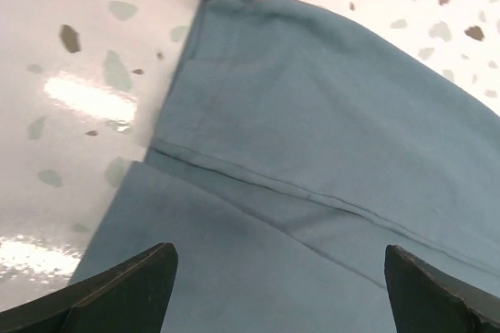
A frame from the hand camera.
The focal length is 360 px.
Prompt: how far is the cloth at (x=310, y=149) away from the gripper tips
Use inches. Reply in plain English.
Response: The cloth at (x=310, y=149) sits 4.1 in from the gripper's fingertips.

